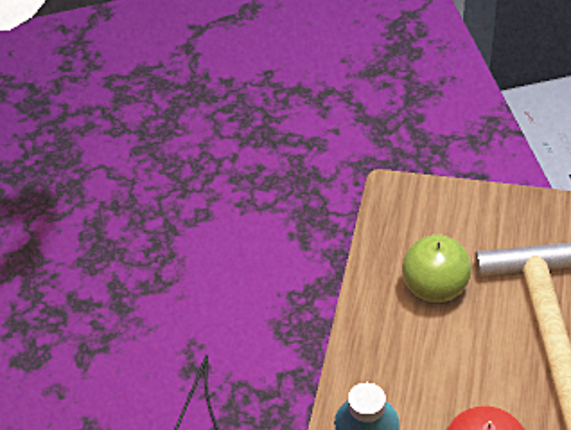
How far is the hammer located at (564, 373) from me, looking through this camera?
a: 61.8 inches b: 88.5 inches c: 30.1 inches d: 43.1 inches
d
Tell me the distance from the viewpoint to point (446, 252).
a: 83.7 inches b: 154.7 inches c: 285.9 inches d: 45.3 inches
d
Who's farther from the camera here, point (543, 371) or point (334, 188)?
a: point (543, 371) b: point (334, 188)
b
How far from point (108, 373) is point (47, 259)?
a: 6.7 inches b: 3.3 inches
a
Give me the direct distance from point (543, 371) to the hammer located at (564, 373).
a: 2.2 inches b: 0.9 inches c: 1.4 inches d: 3.4 inches
c
I want to know how far point (47, 259) is from the camera.
a: 33.1 inches b: 49.3 inches
b
i need the depth for point (521, 294)
a: 31.4 inches b: 46.8 inches c: 103.8 inches d: 69.7 inches
b
